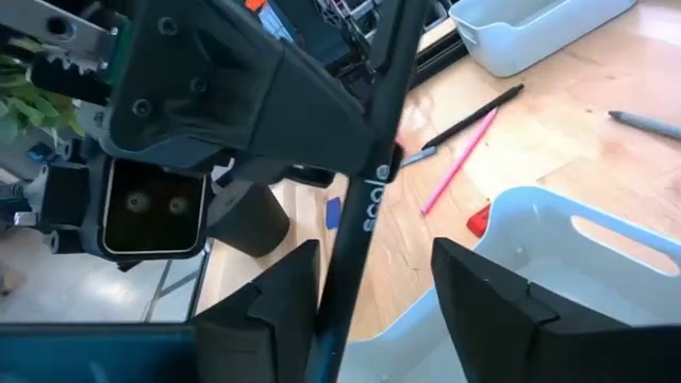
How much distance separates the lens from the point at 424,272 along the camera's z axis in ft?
1.077

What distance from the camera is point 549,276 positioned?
10.18 inches

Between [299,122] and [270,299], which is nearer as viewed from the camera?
[270,299]

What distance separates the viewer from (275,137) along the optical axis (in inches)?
3.81

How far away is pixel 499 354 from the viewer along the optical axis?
6.9cm

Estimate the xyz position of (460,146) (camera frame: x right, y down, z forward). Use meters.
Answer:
(0.145, -0.057, 0.420)

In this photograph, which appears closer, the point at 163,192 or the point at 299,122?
the point at 299,122

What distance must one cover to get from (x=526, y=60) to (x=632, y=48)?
0.105 metres

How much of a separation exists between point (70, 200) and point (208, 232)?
0.329 metres

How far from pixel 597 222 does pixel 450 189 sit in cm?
18.7

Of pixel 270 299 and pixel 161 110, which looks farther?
pixel 161 110

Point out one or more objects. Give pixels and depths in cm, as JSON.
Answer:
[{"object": "black pen", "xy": [475, 116], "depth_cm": 43.4}]

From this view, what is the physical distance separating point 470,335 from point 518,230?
0.199 metres

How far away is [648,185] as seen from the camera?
0.875 ft

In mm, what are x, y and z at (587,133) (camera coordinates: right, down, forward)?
(238, -57, 329)

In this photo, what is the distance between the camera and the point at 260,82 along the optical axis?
9.8cm

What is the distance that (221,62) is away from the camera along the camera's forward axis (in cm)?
10.5

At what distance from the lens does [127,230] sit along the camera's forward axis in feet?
0.442
